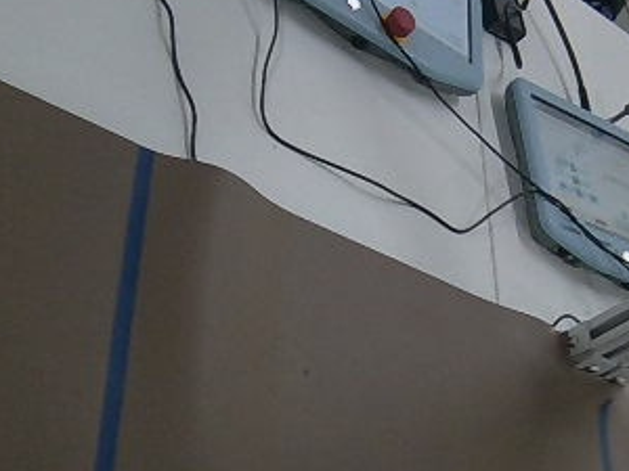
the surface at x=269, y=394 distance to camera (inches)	22.3
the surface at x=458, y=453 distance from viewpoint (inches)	25.0
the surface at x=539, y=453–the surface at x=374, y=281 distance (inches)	6.9
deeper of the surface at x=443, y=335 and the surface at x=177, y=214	surface at x=443, y=335
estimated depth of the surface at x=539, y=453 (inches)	26.9
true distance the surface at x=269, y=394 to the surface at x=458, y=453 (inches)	5.9
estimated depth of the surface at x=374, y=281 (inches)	26.3
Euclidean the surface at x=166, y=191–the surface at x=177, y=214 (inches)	0.6
